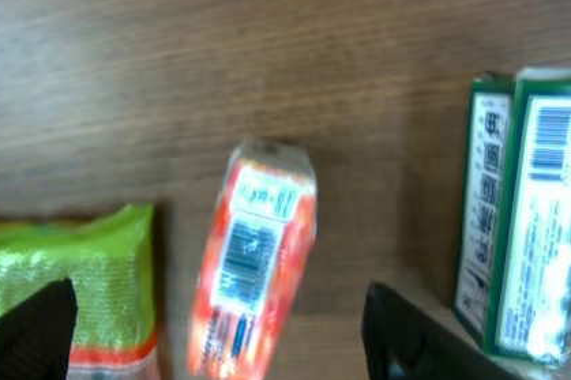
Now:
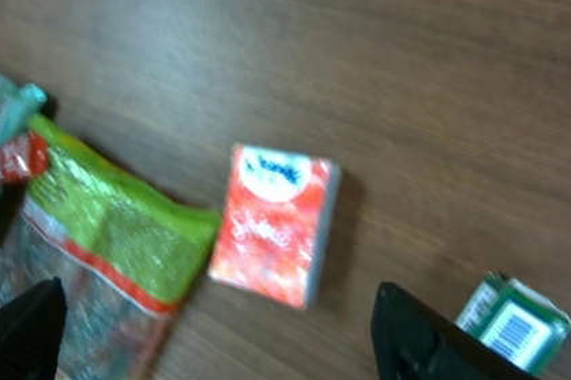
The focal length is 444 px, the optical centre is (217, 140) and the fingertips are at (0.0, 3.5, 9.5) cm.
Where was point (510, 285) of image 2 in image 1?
[519, 78]
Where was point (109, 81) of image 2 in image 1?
out of view
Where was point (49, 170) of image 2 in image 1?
out of view
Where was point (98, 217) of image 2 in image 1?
out of view
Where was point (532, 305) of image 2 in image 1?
[557, 86]
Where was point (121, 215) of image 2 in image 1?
[24, 281]
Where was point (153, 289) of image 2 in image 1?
[118, 338]
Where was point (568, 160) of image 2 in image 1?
out of view
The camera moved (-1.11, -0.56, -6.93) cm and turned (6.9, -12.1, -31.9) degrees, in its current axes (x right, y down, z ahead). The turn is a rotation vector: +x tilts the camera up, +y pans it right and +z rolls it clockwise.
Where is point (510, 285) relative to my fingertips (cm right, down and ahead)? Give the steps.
Same point in image 1: (519, 78)
Lens distortion: small
With the camera's turn undone = (519, 78) rotated by (-6.9, 12.1, 31.9) degrees = (651, 356)
Shift in x = 651 - 510 = 141 px
Pixels from centre = 651 - 217 = 434 px
Depth = (focal length * move right - pixels from centre * move ahead) / shift = (444 * (-1.11) - 434 * (-6.93)) / 141 = (-492.84 - (-3007.62)) / 141 = 2514.78 / 141 = 17.8 cm
Right of the camera ≈ 11.9 cm
Down from the camera ≈ 5.9 cm
Offset = (right, down, depth) - fingertips = (11.9, 5.9, 17.8) - (0.0, 3.5, 9.5) = (11.9, 2.4, 8.3) cm
Between the fingers? no
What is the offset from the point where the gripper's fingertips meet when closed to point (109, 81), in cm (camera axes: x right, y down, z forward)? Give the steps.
Same point in image 1: out of view, so can't triangulate
Estimated depth ≈ 30.6 cm
Right of the camera = (x - centre x) * depth / focal length = (109 - 217) * 30.6 / 444 = -7.4 cm
Down from the camera = (y - centre y) * depth / focal length = (81 - 140) * 30.6 / 444 = -4.1 cm
Offset = (right, down, depth) - fingertips = (-7.4, -4.1, 30.6) - (0.0, 3.5, 9.5) = (-7.4, -7.6, 21.1) cm
Between the fingers? no
